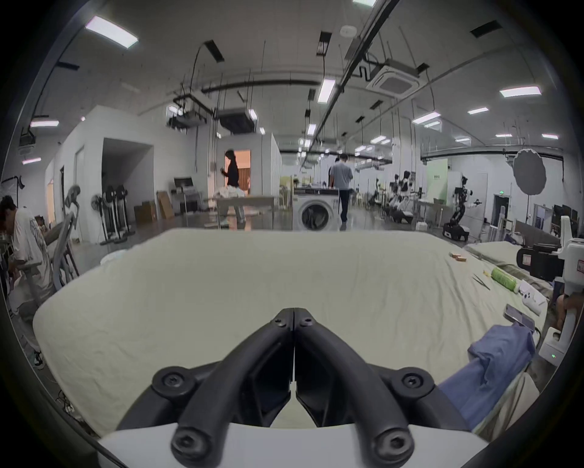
From the viewpoint of this photo, the surface at (424,321) is 0.31 m away.
The depth at the surface at (171,145) is 4.41 m.
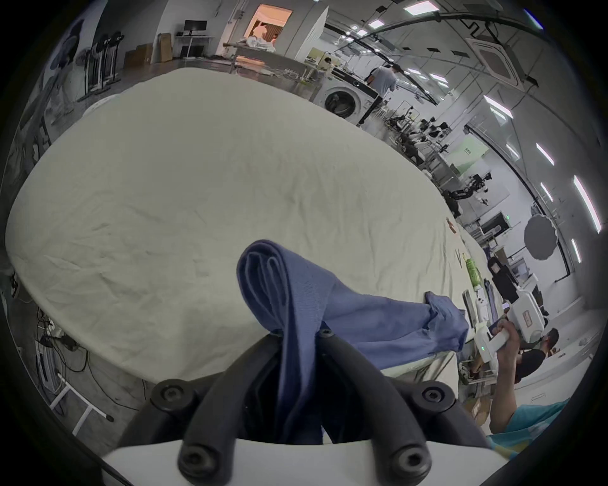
From the viewpoint of this photo, the surface at (312,231) is 0.32 m away.
The depth at the surface at (324,130) is 0.60 m.
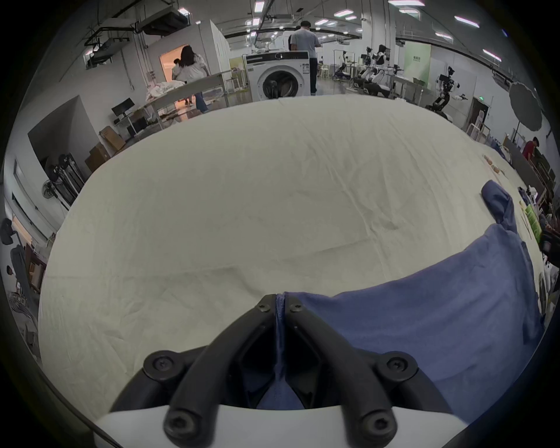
From the viewpoint of this photo, the surface at (413,160) is 0.23 m away.
The depth at the surface at (398,146) is 0.26 m.
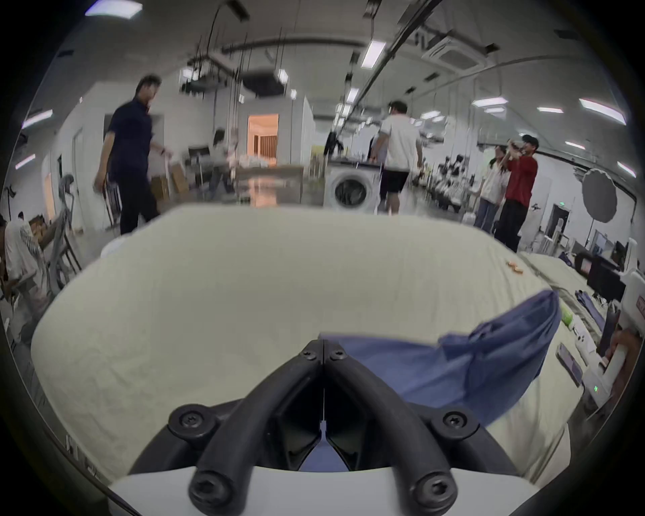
From the viewpoint of this photo, the surface at (283,106) is 5.03 m away.
The depth at the surface at (207,354) is 0.25 m.
